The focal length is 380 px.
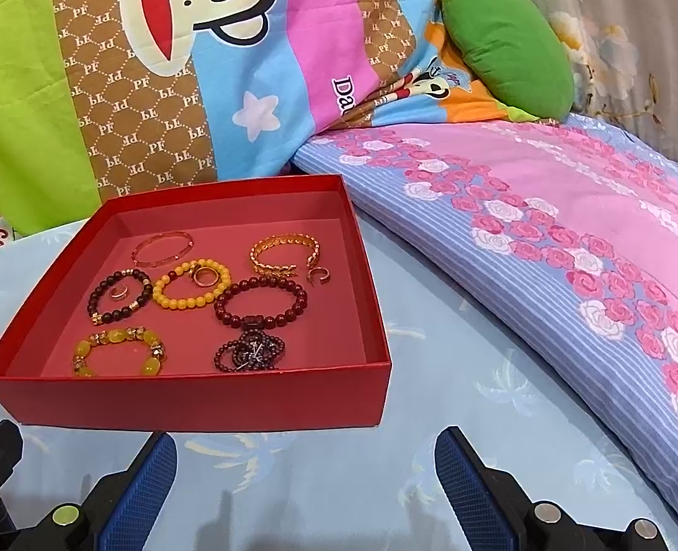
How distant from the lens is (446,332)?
0.831ft

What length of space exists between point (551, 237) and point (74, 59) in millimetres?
505

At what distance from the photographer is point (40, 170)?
327 mm

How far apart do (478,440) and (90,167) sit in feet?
1.466

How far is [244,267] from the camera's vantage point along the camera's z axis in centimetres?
31.4

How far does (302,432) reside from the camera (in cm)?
18.8

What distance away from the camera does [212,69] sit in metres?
0.371

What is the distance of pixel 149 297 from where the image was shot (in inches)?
11.01

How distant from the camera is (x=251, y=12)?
14.28 inches

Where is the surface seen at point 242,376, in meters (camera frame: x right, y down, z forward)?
(-0.041, 0.043, 0.158)

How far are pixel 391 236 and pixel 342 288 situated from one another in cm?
9.3

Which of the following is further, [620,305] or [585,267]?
[585,267]

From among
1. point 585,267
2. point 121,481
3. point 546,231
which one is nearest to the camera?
point 121,481

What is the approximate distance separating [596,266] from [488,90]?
0.540 metres

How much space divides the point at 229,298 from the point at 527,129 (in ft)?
1.950

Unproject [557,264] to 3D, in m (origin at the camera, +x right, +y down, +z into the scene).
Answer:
(0.169, -0.014, 0.264)

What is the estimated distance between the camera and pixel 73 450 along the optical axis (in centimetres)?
16.7

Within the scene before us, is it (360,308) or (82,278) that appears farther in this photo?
(82,278)

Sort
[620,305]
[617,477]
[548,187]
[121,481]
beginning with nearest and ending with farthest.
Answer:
[121,481] → [617,477] → [620,305] → [548,187]

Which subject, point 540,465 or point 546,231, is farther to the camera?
point 546,231

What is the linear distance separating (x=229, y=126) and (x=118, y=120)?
0.126 meters

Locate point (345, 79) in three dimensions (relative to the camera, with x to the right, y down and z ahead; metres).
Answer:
(0.013, -0.268, 0.475)

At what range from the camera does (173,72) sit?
1.166 feet
